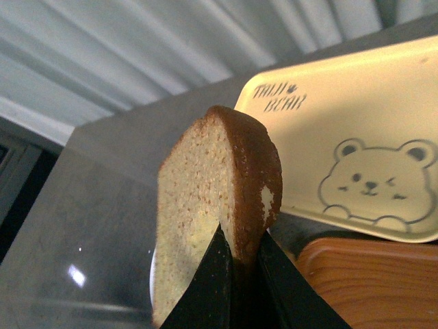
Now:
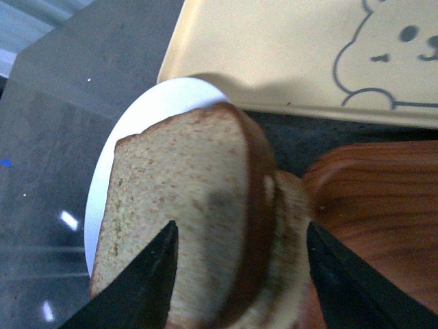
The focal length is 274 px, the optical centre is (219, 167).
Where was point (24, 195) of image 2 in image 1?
[80, 249]
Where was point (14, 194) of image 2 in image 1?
[68, 247]
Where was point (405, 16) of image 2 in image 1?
[355, 167]
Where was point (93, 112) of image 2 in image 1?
[149, 189]
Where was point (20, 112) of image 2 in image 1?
[78, 177]
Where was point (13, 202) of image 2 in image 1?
[68, 254]
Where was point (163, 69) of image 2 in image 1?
hidden
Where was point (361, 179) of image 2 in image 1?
[332, 258]
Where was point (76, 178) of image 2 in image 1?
[132, 239]
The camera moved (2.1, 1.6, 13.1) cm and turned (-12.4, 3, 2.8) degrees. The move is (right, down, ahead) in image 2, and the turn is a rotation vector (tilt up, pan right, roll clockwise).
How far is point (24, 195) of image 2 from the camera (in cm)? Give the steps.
In image 1: (80, 249)
Lens distortion: small
Corrected for the turn = (80, 249) rotated by (12.4, -3, -2.8) degrees = (71, 196)
Parallax in x = 71 - 24 = 47 px
Pixels from centre = 71 - 219 = -148 px
Depth = (focal length × move right - pixels from centre × move ahead) / parallax = (274 × 2.1 - (-148) × 13.1) / 47 = (575.4 - (-1938.8)) / 47 = 2514.2 / 47 = 53.5 cm
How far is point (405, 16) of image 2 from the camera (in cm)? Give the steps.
In image 1: (355, 167)
Lens distortion: small
Corrected for the turn = (355, 167) rotated by (12.4, -3, -2.8) degrees = (339, 101)
Parallax in y = 101 - 16 = 85 px
Pixels from centre = 101 - 167 = -66 px
Depth = (focal length × move down - pixels from centre × move ahead) / parallax = (274 × 1.6 - (-66) × 13.1) / 85 = (438.4 - (-864.6)) / 85 = 1303 / 85 = 15.3 cm
